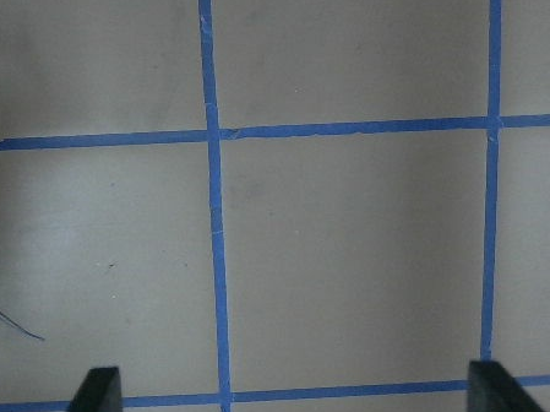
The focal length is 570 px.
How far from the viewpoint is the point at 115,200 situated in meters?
0.481

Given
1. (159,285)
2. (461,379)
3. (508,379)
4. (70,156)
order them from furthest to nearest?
1. (461,379)
2. (159,285)
3. (70,156)
4. (508,379)

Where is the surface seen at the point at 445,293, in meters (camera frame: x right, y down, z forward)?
(0.152, 0.078, 0.523)

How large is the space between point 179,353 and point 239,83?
0.246m

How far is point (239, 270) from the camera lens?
503mm

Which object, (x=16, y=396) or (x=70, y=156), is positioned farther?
(x=16, y=396)

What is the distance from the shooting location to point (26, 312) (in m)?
0.497

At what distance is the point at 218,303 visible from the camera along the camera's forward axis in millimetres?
509

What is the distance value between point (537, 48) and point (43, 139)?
1.377 ft

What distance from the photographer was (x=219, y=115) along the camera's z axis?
1.548ft

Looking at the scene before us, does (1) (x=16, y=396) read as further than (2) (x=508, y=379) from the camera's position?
Yes

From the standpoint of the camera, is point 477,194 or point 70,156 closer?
point 70,156

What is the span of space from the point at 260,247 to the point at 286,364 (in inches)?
4.47

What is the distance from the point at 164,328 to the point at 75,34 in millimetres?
263

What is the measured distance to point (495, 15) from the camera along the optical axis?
470mm

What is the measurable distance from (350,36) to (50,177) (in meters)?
0.278

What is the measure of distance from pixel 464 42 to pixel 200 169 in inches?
9.65

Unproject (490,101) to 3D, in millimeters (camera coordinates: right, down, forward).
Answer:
(182, -89, 486)

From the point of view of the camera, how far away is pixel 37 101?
1.501 ft

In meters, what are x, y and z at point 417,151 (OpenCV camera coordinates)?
(0.121, -0.047, 0.491)

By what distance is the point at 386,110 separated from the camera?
0.482m

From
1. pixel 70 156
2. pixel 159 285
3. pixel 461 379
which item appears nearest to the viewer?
pixel 70 156

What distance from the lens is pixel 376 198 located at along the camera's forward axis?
498 mm
